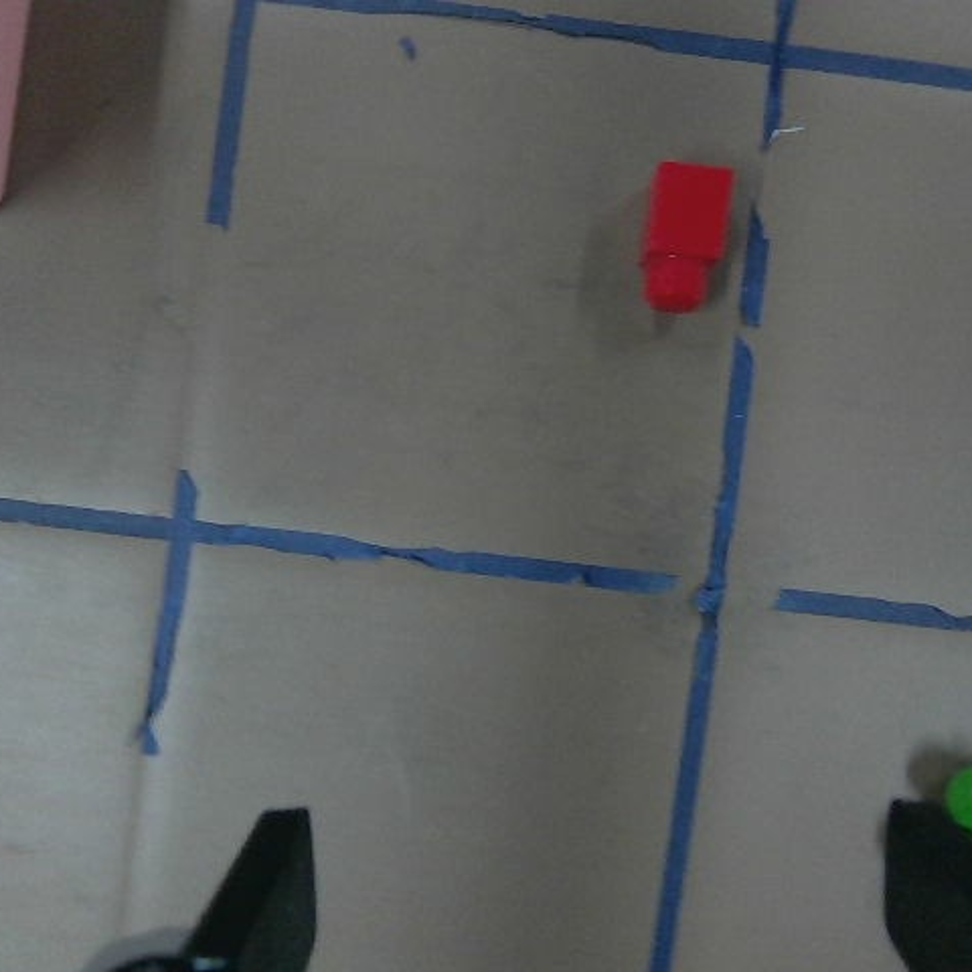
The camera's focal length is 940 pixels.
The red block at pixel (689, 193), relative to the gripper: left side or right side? right
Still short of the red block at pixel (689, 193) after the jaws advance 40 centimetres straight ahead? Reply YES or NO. NO
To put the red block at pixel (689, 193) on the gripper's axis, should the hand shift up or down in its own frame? up
